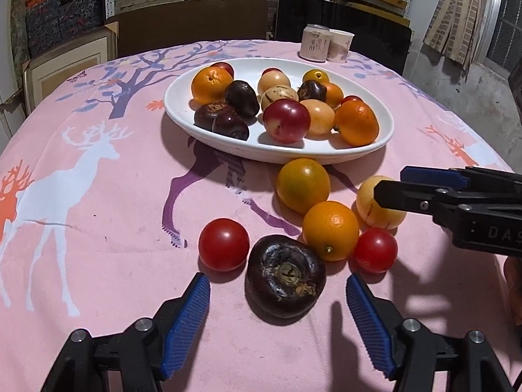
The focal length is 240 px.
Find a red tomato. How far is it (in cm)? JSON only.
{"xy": [224, 244], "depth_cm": 12.5}
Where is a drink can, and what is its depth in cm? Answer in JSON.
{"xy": [314, 42], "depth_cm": 43.4}
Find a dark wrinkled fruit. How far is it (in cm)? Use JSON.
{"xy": [285, 276], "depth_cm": 12.2}
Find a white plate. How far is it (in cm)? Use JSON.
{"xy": [383, 138], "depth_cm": 20.0}
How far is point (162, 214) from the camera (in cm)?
15.7
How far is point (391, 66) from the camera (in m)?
1.36
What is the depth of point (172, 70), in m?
0.35
